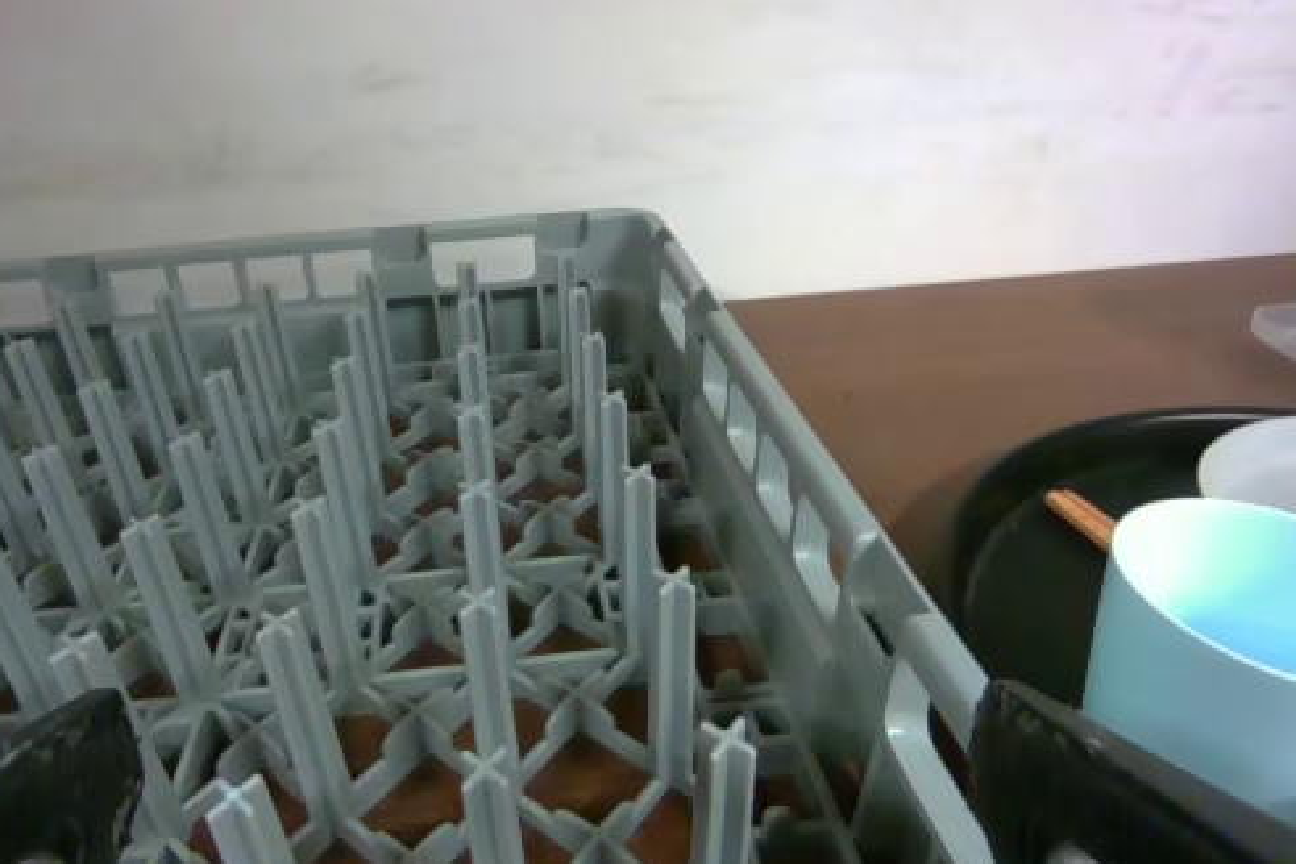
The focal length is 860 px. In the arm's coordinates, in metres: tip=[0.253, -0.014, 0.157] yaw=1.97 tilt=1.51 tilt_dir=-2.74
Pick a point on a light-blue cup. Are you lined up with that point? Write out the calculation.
Light-blue cup: pixel (1252, 586)
Going straight down, the gripper lands: below the image
Error right in the image: about 0.204 m
Error up in the image: about 0.132 m
Image right, in the arm's axes = (cos(yaw), sin(yaw)) = (cos(1.97), sin(1.97)) = (-0.389, 0.921)
Image up, in the arm's axes = (-sin(yaw), cos(yaw)) = (-0.921, -0.389)
Move = error right * image right + error up * image up = 0.204 * (-0.389, 0.921) + 0.132 * (-0.921, -0.389) = (-0.201, 0.137) m
New position = tip + move = (0.253, -0.014) + (-0.201, 0.137) = (0.052, 0.123) m
Length of the move = sqrt((-0.201)^2 + 0.137^2) = 0.243 m
Lined up (within 0.02 m)? 0.243 >= 0.02, so no
